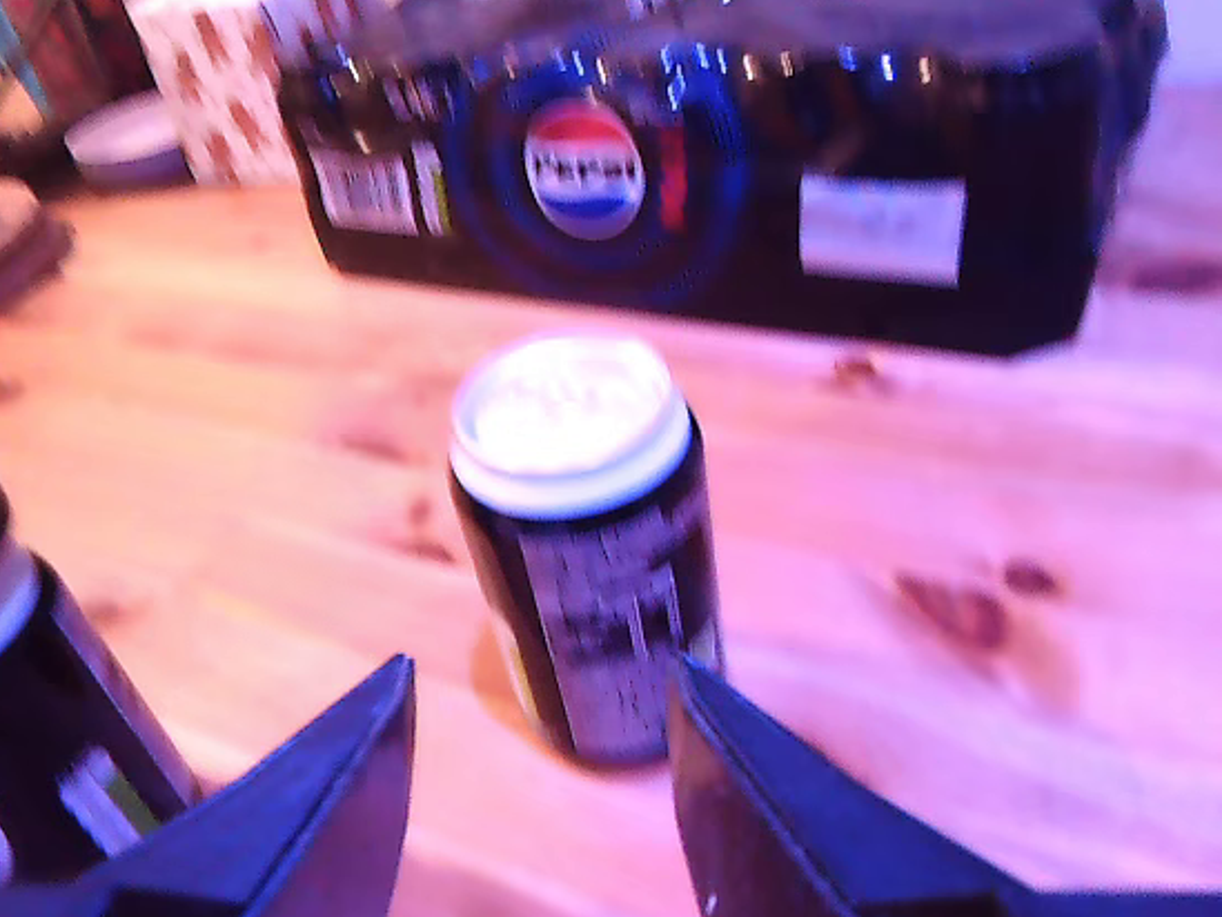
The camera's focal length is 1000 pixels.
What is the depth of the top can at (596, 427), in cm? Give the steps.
Actual size ≈ 5.7 cm
Endpoints: (452, 427), (691, 427)
Apparent size = 691 - 452 = 239 px
Distance = focal length × actual size / apparent size = 1000 × 5.7 / 239 = 23.8 cm
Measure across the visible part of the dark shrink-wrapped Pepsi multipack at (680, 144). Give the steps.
Actual size ≈ 38.2 cm
Endpoints: (294, 144), (1131, 144)
Apparent size = 1131 - 294 = 837 px
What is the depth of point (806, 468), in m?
0.377
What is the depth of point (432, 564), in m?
0.376
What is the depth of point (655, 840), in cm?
27.3
